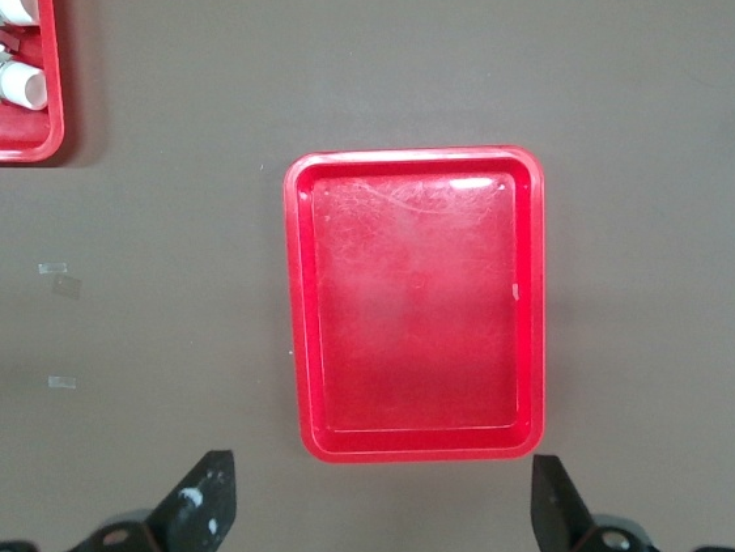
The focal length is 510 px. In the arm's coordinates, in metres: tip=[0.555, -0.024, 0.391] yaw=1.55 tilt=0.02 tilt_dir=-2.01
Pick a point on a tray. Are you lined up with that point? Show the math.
Tray: at (416, 306)
Going straight down, the gripper lands at: (416, 296)
Gap right in the picture: about -0.001 m
Gap up in the picture: about -0.012 m
Picture right, in the arm's axes = (cos(yaw), sin(yaw)) = (cos(1.55), sin(1.55)) = (0.021, 1.000)
Picture up, in the arm's axes = (-sin(yaw), cos(yaw)) = (-1.000, 0.021)
Move = gap right * picture right + gap up * picture up = -0.001 * (0.021, 1.000) + (-0.012) * (-1.000, 0.021) = (0.012, -0.001) m
New position = tip + move = (0.555, -0.024) + (0.012, -0.001) = (0.567, -0.025) m
Length of the move = sqrt(0.012^2 + (-0.001)^2) = 0.012 m
Lined up (within 0.02 m)? 0.012 < 0.02, so yes
